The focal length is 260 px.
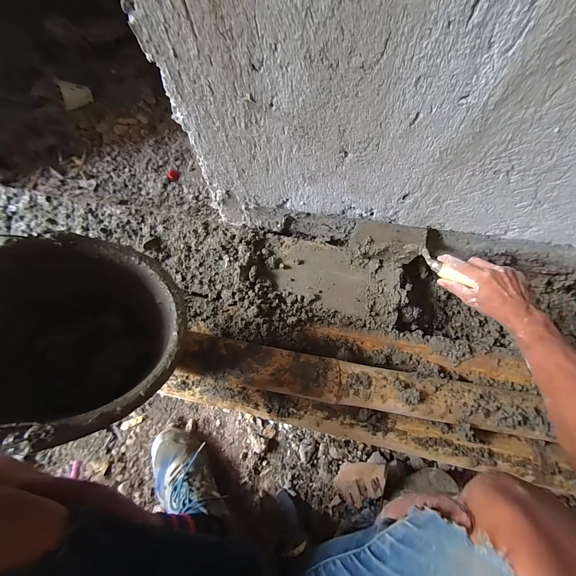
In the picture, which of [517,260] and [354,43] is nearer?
[354,43]

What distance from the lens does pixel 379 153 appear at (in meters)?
0.356

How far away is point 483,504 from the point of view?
0.626ft

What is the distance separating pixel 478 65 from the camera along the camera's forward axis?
24.8 centimetres

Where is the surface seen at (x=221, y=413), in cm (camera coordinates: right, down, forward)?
(-15.3, 28.8, 60.4)

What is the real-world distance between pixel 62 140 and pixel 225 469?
3.548 feet

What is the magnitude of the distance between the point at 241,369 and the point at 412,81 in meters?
0.446

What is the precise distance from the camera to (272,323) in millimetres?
527

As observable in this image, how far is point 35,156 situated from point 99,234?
51.7 cm

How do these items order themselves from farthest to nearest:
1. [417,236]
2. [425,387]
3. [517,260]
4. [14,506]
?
[517,260], [417,236], [425,387], [14,506]

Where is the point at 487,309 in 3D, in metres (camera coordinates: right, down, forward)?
(0.322, 0.034, 0.424)

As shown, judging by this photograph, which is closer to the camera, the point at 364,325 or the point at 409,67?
the point at 409,67

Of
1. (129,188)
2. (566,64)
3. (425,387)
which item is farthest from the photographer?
(129,188)

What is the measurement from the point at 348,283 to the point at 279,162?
0.286 metres

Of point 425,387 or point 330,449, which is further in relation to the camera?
point 330,449

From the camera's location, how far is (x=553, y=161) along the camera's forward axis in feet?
1.054

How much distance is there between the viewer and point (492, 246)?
526 millimetres

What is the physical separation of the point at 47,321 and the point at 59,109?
2.995 ft

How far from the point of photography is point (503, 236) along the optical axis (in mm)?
474

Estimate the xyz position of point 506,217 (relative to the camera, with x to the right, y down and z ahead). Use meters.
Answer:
(0.353, -0.113, 0.424)

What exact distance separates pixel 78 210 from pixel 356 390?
2.285ft

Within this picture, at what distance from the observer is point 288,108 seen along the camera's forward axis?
32.0cm

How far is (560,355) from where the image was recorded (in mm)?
331
